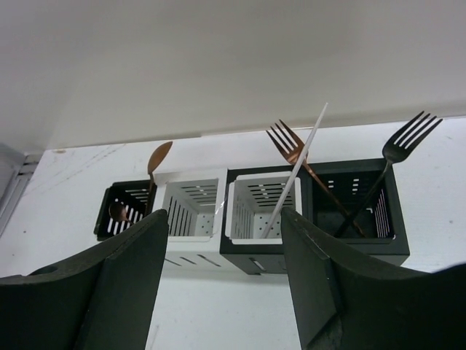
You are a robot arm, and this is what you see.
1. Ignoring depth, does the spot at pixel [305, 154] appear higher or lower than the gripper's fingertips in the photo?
higher
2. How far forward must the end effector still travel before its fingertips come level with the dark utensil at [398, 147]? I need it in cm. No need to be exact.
13cm
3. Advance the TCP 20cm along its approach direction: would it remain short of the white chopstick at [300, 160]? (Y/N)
N
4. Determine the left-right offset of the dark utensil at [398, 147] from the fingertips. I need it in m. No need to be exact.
right 0.17m
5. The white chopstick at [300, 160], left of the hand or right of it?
right
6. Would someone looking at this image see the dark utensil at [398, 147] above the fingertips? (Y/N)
Y
